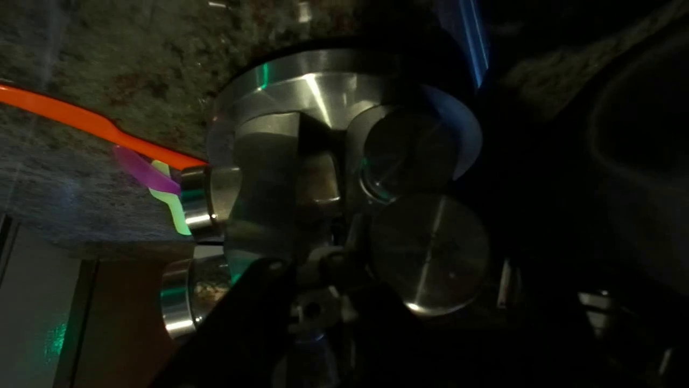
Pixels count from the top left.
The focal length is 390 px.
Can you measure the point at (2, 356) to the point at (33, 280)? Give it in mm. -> approx. 104 millimetres
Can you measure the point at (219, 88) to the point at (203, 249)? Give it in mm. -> approx. 330 millimetres
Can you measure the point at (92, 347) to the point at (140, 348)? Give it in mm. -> approx. 61 millimetres
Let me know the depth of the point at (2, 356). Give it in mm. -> approx. 544 millimetres
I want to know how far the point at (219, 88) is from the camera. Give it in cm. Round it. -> approx. 25 centimetres
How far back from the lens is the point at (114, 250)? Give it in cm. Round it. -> approx. 55 centimetres
